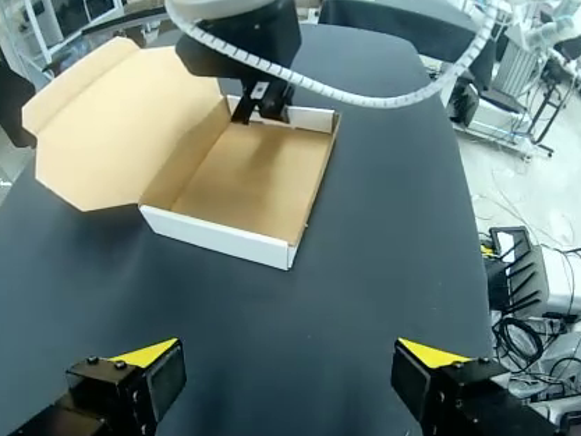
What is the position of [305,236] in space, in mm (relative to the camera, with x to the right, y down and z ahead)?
(14, 17, 274)

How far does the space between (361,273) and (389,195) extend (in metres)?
0.100

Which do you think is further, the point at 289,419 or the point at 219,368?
the point at 219,368

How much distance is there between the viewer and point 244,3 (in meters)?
0.158

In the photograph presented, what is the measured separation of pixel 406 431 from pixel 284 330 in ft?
0.431

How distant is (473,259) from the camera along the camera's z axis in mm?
257

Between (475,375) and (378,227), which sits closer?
(475,375)

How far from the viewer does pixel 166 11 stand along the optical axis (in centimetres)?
106.9

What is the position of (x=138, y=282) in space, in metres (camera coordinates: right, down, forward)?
(-0.144, 0.058, 0.246)

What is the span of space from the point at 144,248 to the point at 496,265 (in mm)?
1195

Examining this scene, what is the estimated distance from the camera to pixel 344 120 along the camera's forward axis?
381 mm

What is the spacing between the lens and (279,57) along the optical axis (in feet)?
0.703

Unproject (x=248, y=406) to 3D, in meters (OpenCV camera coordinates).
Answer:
(-0.032, 0.141, 0.187)

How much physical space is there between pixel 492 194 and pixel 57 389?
173.6 cm

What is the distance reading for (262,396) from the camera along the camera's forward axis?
0.192 m

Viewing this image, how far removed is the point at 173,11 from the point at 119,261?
234mm

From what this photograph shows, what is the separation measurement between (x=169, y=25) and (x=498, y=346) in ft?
8.440

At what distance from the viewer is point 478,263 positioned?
0.835 ft

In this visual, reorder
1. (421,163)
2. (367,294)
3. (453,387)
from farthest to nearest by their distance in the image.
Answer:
(421,163), (367,294), (453,387)

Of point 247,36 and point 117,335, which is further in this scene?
point 117,335

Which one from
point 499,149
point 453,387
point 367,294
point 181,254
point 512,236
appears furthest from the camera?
point 499,149

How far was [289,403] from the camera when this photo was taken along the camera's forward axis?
0.188m

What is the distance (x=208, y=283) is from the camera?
0.247m
